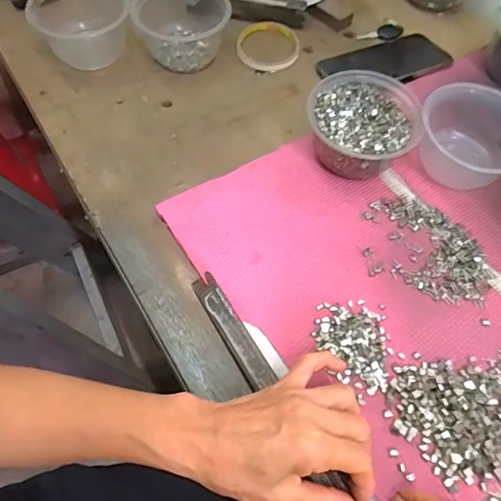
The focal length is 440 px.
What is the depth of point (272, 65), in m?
0.58
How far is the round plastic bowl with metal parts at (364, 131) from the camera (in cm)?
47.0
